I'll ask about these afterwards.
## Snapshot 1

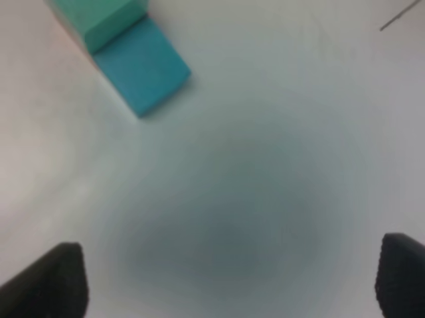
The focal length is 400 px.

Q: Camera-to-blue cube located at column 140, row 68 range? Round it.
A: 10 inches.
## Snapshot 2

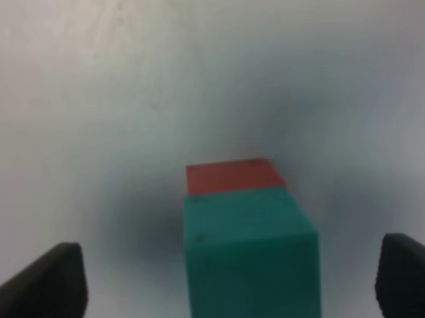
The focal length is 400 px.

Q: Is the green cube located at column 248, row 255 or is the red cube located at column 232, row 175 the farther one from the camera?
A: The red cube.
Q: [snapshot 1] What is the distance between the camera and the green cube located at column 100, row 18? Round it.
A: 9 inches.
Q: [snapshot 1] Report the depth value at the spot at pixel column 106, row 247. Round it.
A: 10 inches.
